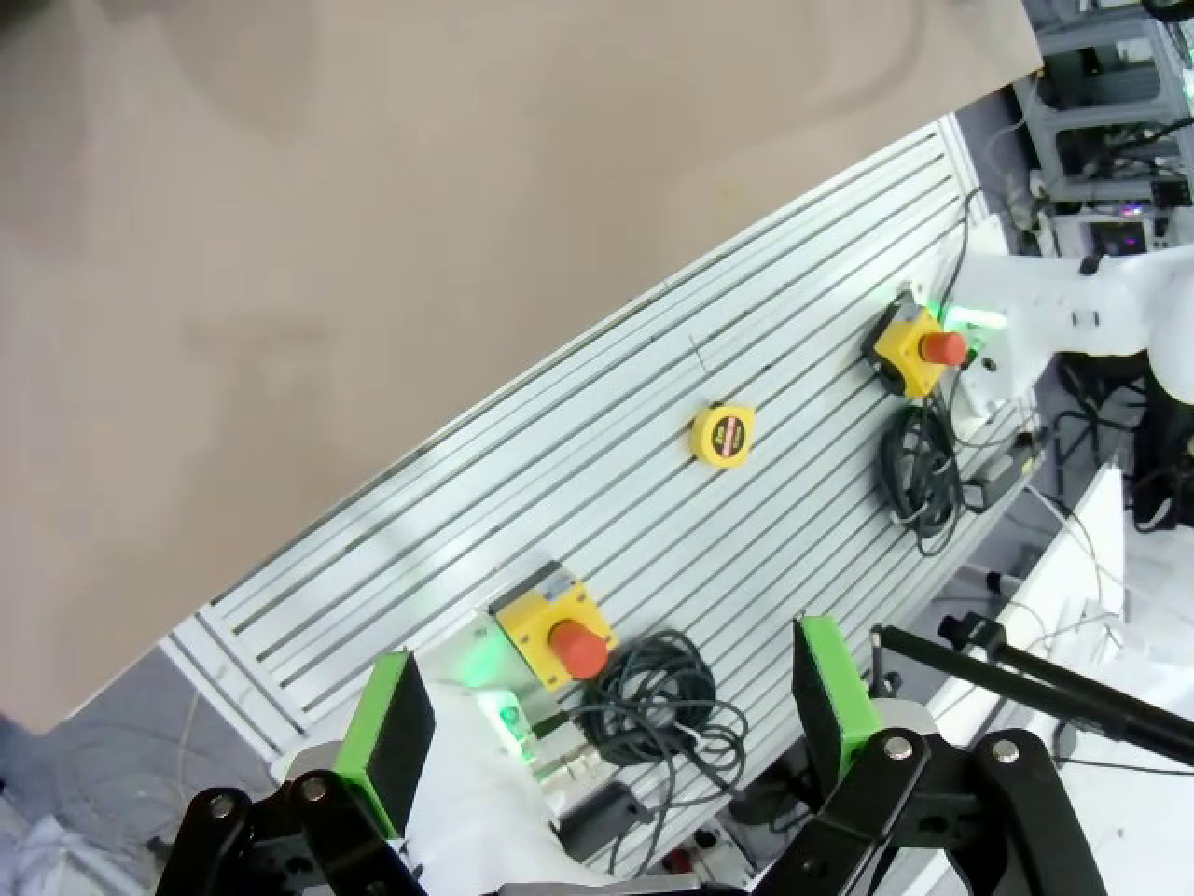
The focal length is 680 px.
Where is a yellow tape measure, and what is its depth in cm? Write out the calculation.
Pixel: (722, 435)
Edges: (722, 404), (722, 469)
Apparent size = 469 - 404 = 65 px
Actual size: about 6.1 cm
Depth = focal length * actual size / apparent size = 680 * 6.1 / 65 = 63.8 cm
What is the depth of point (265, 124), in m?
0.306
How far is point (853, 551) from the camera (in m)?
0.766
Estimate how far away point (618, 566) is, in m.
0.620
